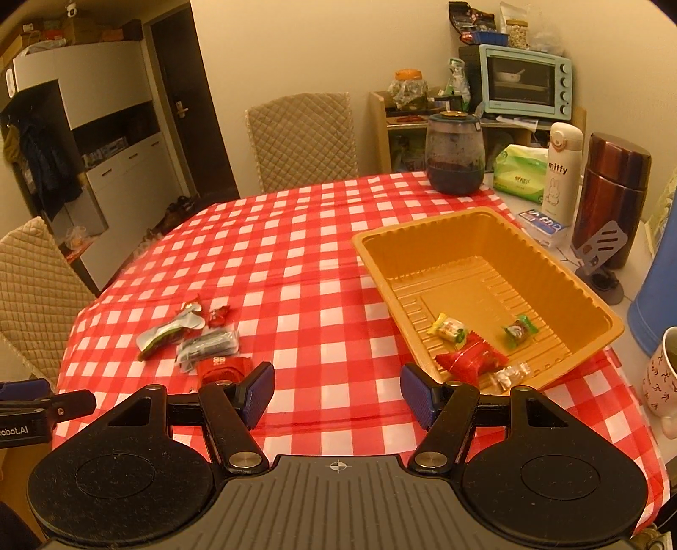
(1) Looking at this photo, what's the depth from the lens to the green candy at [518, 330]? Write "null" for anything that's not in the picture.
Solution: 299 mm
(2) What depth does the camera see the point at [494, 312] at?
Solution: 344 mm
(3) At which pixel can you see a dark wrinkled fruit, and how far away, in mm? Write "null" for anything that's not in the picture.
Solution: null
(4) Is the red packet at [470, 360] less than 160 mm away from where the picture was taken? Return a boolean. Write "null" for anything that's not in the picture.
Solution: false
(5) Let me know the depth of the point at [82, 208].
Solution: 1702 mm
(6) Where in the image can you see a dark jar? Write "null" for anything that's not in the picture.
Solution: [455, 152]
